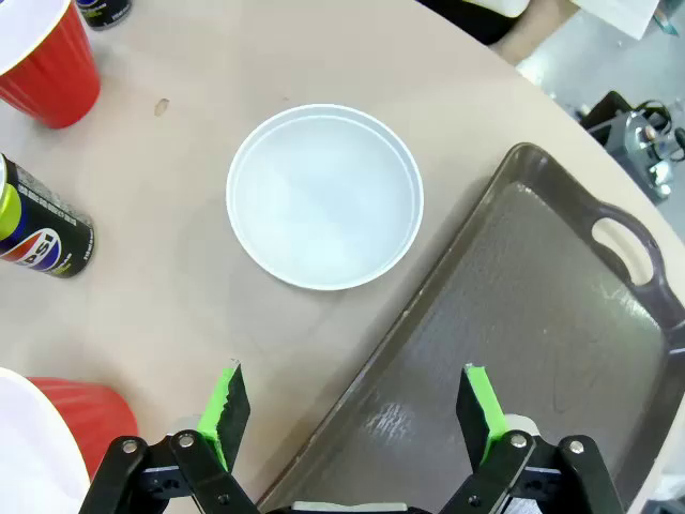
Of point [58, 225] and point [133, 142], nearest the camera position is point [58, 225].
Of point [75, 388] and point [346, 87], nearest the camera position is point [75, 388].
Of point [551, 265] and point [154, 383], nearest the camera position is point [154, 383].
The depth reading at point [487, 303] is two hundred sixty-four millimetres.
